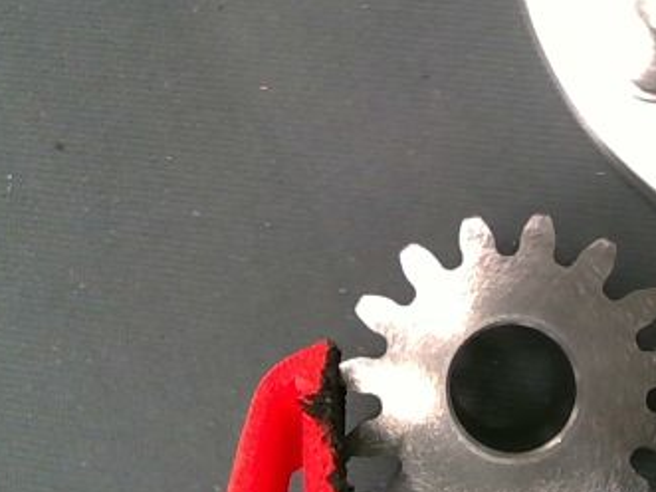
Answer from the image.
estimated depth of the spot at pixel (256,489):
3 inches
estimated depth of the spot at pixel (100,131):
5 inches
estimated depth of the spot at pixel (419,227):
5 inches
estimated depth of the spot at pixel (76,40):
6 inches
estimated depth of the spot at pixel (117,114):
5 inches
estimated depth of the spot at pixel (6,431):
5 inches
